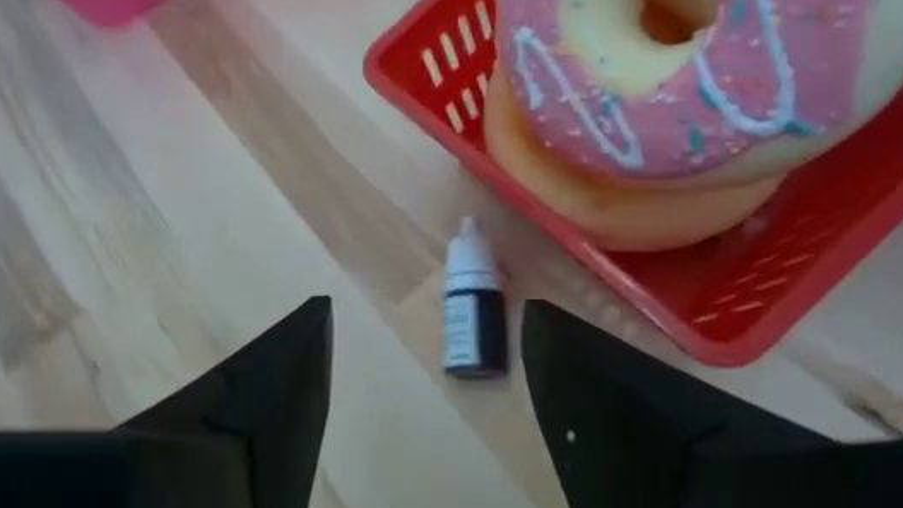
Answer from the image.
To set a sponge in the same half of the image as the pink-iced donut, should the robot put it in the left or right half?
right
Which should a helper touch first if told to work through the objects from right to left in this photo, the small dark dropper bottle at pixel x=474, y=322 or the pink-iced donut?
the pink-iced donut
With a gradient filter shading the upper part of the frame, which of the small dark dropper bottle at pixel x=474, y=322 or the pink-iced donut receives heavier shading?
the pink-iced donut
